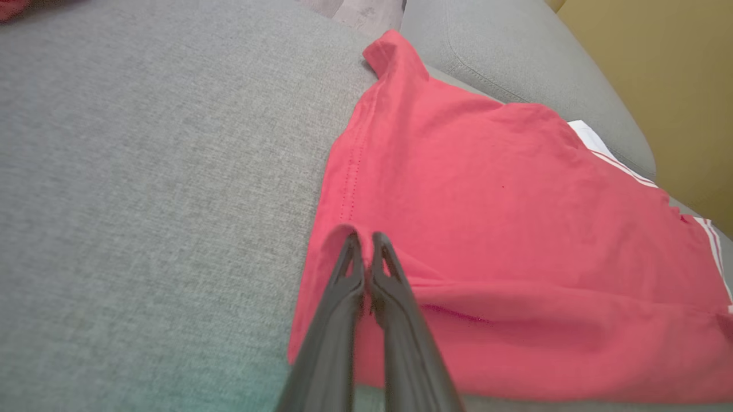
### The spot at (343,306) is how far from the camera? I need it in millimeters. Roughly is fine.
73 mm

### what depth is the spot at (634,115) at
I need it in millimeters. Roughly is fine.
703 mm

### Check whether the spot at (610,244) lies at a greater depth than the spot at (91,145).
yes

